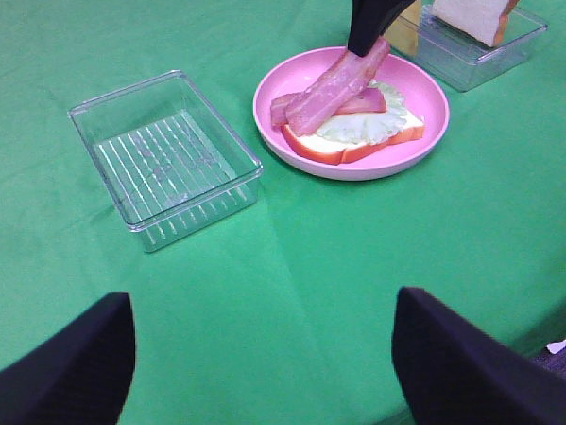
Operator: sideways and vertical correction to aim the gripper at the bacon strip at (352,71)?
Robot: 0.10 metres to the right, then 0.02 metres up
Operator: How far does the bacon strip at (352,71) lie from the point of view of this shot?
Robot: ~0.49 metres
Operator: Along the gripper's pointing direction, how far is the fingertip plane from the green cloth at (265,312)?
Robot: ~0.23 metres
